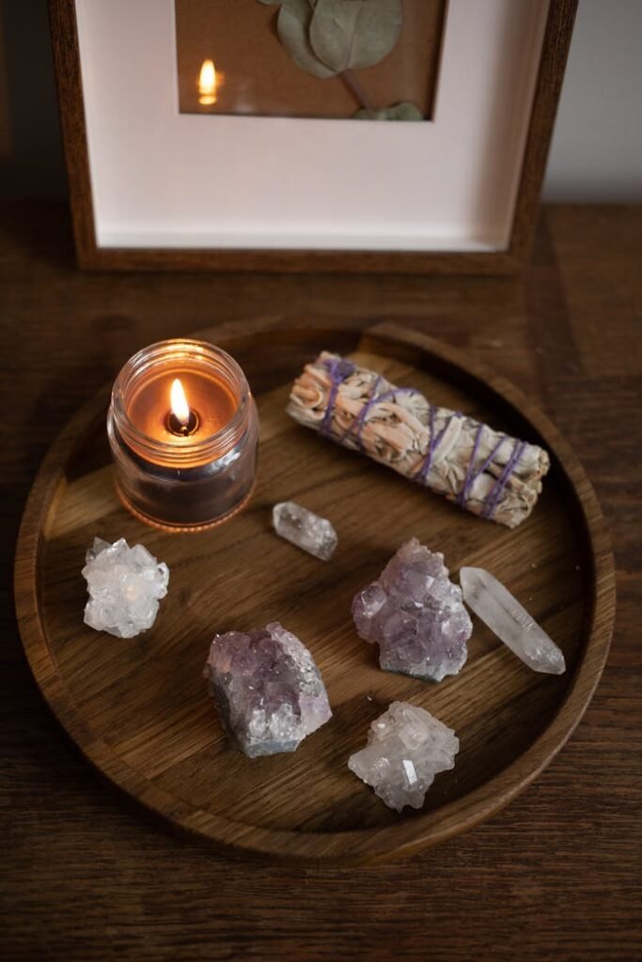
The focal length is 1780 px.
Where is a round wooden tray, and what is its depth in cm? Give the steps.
Pixel: (315, 598)
Edge pixels: (26, 651), (613, 584)
Span in the image = √((613 - 26)² + (651 - 584)²) = 591 px
Real span ≈ 27.5 cm
Distance from the camera = focal length × real span / span in the image = 1780 × 27.5 / 591 = 82.8 cm
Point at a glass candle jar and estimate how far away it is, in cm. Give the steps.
Pixel: (182, 436)
Edge pixels: (176, 339), (190, 528)
Span in the image = √((190 - 176)² + (528 - 339)²) = 190 px
Real span ≈ 9.0 cm
Distance from the camera = focal length × real span / span in the image = 1780 × 9.0 / 190 = 84.3 cm
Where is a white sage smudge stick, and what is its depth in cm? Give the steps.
Pixel: (420, 438)
Edge pixels: (295, 380), (536, 495)
Span in the image = √((536 - 295)² + (495 - 380)²) = 267 px
Real span ≈ 13.0 cm
Distance from the camera = focal length × real span / span in the image = 1780 × 13.0 / 267 = 86.7 cm
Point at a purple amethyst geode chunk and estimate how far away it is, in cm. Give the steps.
Pixel: (414, 614)
Edge pixels: (397, 552), (435, 680)
Span in the image = √((435 - 397)² + (680 - 552)²) = 134 px
Real span ≈ 6.1 cm
Distance from the camera = focal length × real span / span in the image = 1780 × 6.1 / 134 = 81.0 cm
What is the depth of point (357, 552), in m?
0.855
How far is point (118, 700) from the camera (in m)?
0.804
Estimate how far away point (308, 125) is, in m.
0.914
